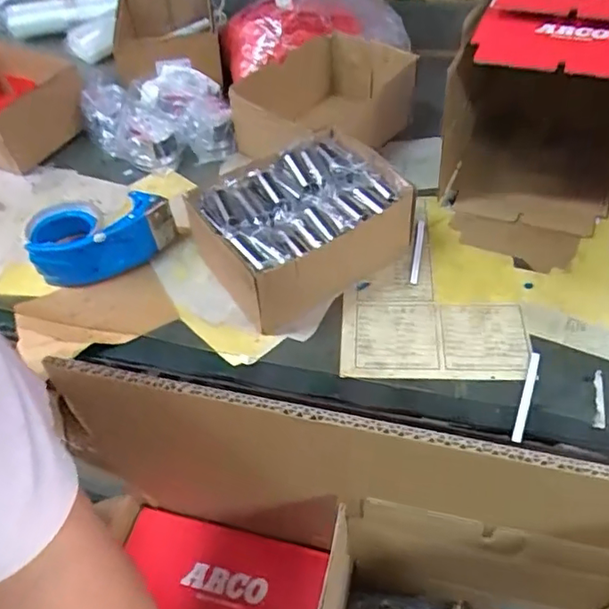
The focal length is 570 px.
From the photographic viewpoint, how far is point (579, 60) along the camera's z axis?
62.7 cm

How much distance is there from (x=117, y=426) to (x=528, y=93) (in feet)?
1.62

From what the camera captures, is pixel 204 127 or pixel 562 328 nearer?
pixel 562 328

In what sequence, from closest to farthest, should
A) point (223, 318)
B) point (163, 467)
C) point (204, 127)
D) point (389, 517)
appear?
point (389, 517) < point (163, 467) < point (223, 318) < point (204, 127)

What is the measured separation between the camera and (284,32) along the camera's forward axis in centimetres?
81.4

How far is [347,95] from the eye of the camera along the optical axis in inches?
31.16

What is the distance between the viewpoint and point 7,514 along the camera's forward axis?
23.5 cm

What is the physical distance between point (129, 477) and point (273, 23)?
65.1 centimetres

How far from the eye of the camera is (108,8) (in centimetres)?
94.6

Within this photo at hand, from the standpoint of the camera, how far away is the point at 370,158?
1.960 ft

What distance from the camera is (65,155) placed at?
822 mm

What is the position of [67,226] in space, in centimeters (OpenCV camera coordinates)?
(-26.9, -8.8, 64.9)

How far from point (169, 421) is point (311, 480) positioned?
9.4 cm

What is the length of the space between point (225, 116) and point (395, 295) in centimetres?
34.0

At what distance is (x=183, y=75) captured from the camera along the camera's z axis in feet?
2.69

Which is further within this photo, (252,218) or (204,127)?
(204,127)

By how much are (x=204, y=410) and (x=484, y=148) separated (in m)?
0.54

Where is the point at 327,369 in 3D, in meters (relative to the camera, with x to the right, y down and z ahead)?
(0.021, 0.061, 0.533)

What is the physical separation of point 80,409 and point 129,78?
0.62 meters

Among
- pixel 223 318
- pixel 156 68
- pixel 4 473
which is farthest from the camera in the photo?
pixel 156 68

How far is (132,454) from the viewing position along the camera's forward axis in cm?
40.6

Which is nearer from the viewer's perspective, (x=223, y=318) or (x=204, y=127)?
(x=223, y=318)

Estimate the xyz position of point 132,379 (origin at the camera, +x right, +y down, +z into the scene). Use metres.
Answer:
(-0.096, 0.042, 0.321)
